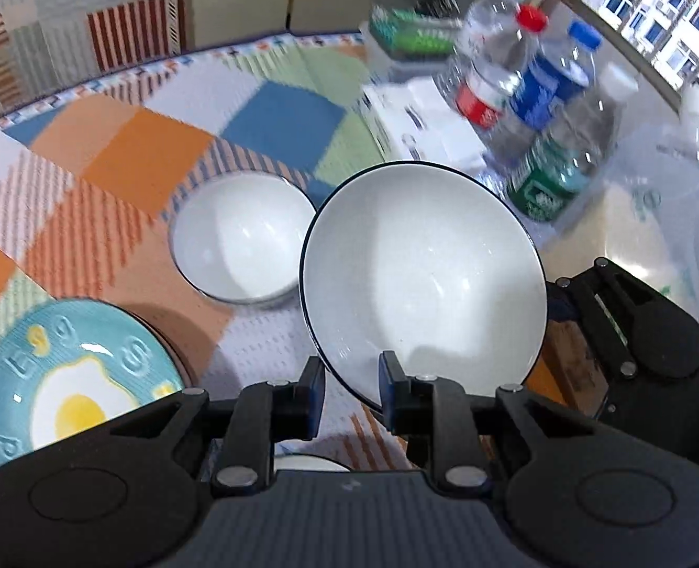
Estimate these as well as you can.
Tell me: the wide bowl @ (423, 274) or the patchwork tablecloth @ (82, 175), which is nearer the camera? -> wide bowl
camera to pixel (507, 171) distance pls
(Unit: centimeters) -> 35.9
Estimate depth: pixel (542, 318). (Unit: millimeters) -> 171
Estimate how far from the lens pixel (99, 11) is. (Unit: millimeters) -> 750
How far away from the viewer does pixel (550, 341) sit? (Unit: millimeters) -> 340
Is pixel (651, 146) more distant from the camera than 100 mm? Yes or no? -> yes
